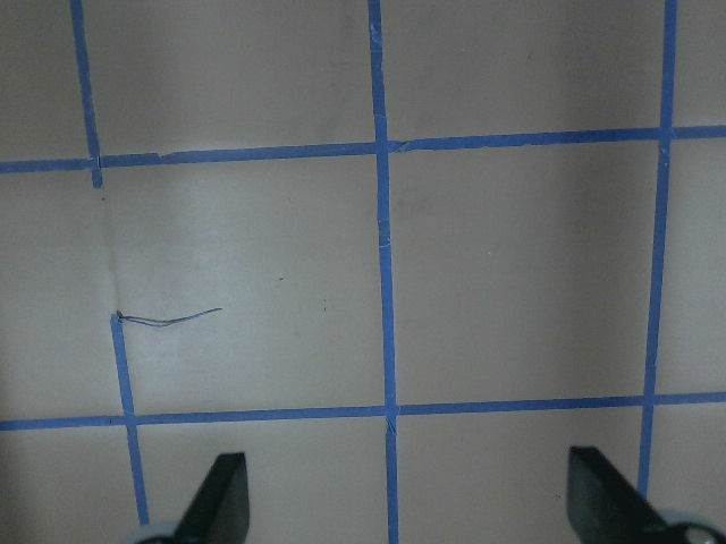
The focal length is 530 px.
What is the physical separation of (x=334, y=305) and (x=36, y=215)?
272 millimetres

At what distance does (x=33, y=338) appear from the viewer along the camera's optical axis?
0.482 m

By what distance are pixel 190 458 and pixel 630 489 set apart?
464 mm

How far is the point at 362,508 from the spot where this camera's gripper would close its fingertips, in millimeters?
391

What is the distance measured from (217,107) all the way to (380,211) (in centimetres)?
16.3

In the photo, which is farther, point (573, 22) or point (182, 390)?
point (182, 390)

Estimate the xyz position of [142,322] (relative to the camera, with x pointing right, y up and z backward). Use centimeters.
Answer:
(-20.2, -4.6, -47.8)

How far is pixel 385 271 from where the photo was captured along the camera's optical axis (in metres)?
0.467

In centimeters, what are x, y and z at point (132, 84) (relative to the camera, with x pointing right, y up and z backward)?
(-19.4, 15.7, -43.9)

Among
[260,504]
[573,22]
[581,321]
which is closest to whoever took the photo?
[573,22]

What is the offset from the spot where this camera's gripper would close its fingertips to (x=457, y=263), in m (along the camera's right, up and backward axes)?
(0.070, 0.065, -0.305)

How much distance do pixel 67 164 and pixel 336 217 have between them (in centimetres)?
23.5

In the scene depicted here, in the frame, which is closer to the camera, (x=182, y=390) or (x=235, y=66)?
(x=235, y=66)

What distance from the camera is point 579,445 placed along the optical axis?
49.7 cm

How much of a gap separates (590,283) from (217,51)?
37.6 cm

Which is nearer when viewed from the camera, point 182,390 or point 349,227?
point 349,227

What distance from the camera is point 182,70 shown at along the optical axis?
437mm

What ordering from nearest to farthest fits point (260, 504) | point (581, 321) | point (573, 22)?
point (573, 22) → point (581, 321) → point (260, 504)

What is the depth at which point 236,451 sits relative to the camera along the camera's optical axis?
1.646ft

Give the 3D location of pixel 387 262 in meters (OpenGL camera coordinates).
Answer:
(0.019, 0.009, -0.466)

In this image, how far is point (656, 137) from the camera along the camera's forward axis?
443 millimetres

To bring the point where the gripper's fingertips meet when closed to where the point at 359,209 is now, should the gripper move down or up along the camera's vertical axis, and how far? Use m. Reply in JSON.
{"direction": "up", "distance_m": 0.112}

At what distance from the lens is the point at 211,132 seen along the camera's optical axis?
44.6 centimetres

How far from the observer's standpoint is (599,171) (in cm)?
44.9

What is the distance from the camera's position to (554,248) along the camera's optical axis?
1.515 ft

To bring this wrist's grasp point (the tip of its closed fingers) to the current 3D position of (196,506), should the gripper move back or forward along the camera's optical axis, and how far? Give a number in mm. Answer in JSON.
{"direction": "back", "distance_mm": 44}

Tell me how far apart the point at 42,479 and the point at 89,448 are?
0.061 m
